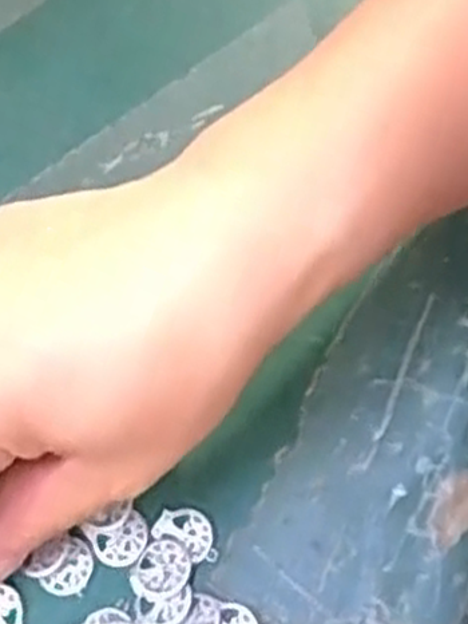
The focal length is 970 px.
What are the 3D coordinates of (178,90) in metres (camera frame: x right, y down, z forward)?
(-0.019, -0.077, 0.334)

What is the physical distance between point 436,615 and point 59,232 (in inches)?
5.31

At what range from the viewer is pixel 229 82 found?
0.333 meters

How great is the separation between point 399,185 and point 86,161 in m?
0.133

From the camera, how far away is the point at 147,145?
323 mm

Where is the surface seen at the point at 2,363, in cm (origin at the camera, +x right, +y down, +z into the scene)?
(-4.8, 1.0, 20.3)

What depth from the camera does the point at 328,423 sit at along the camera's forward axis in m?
0.281

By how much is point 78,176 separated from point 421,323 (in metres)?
0.122

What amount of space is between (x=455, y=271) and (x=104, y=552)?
0.428 feet

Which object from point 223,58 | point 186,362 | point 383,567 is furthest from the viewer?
point 223,58

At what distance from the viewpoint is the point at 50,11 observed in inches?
13.97

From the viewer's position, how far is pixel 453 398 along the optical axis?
11.01 inches

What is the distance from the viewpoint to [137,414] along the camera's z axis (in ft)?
0.707

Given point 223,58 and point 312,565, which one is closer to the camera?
point 312,565

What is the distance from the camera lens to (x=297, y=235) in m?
0.219

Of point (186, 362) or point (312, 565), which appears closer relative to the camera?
point (186, 362)

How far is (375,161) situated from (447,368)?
0.279 feet

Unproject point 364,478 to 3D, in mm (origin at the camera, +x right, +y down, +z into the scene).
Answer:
(36, 45, 273)

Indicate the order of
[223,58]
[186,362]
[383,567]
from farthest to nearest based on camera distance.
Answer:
1. [223,58]
2. [383,567]
3. [186,362]

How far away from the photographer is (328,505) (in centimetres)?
27.1

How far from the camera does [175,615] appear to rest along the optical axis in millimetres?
259

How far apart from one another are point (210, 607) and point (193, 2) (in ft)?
0.692
